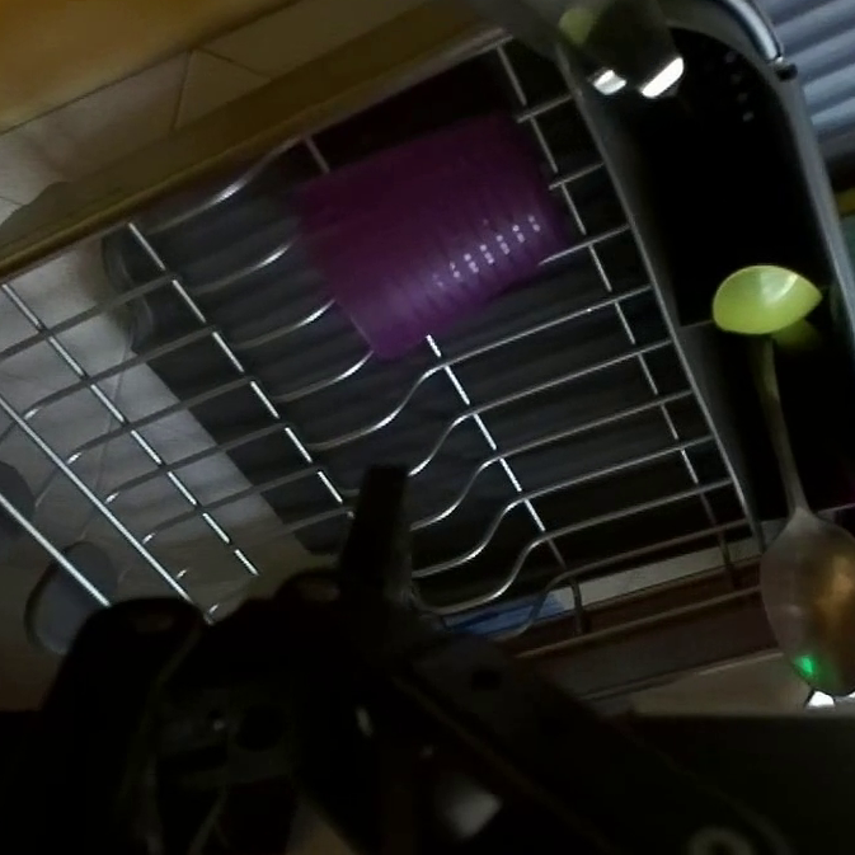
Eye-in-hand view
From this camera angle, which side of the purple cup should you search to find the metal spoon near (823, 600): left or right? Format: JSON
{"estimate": "right"}
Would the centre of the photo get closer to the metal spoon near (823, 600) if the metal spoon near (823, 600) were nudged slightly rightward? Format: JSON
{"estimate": "no"}
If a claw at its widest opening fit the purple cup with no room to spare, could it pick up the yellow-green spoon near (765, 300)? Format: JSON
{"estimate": "yes"}
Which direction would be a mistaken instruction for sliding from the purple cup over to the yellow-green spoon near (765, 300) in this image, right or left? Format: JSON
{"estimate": "left"}
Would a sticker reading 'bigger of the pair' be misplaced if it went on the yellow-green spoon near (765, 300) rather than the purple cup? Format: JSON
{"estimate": "yes"}
